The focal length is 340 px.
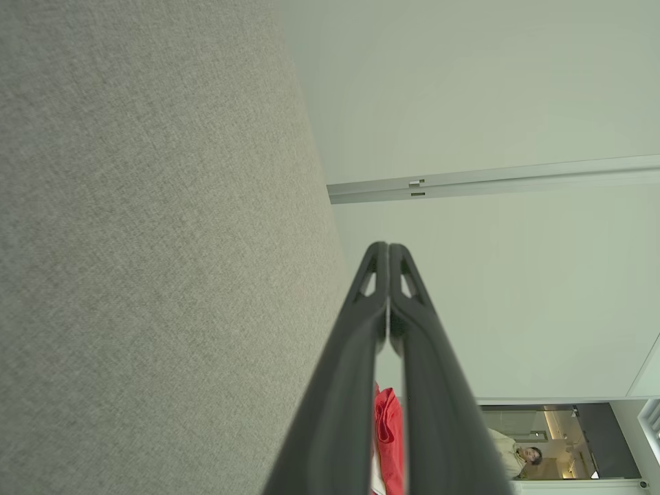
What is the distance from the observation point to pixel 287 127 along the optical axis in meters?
0.296

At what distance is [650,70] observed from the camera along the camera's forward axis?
53.5 centimetres

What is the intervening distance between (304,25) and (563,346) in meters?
1.098

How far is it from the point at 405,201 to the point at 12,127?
2.427 feet

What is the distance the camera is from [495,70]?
587mm

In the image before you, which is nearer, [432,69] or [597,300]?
[432,69]

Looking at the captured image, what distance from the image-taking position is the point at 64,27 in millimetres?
128

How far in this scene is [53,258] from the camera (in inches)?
5.10

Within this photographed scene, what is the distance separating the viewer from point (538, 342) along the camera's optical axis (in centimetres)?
96.3

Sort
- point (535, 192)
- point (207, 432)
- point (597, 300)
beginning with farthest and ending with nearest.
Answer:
point (597, 300)
point (535, 192)
point (207, 432)

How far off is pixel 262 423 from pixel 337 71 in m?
0.622

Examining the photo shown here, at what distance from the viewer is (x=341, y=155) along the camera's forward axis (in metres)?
0.757

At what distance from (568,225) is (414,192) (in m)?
0.375

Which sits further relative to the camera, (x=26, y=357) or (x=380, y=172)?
(x=380, y=172)

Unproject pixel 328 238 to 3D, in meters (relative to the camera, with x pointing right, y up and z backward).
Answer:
(-0.001, 0.011, -0.398)

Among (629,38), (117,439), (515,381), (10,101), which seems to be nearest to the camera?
(10,101)

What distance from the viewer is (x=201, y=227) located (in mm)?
196

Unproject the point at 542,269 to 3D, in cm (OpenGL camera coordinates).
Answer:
(54.8, -5.7, -81.7)

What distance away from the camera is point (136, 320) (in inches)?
6.30

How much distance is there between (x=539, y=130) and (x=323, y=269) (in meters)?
0.565

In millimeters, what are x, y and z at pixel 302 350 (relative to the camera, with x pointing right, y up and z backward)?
(-25, -93, -313)

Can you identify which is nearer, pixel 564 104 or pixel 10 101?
pixel 10 101

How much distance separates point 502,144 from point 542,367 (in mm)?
773
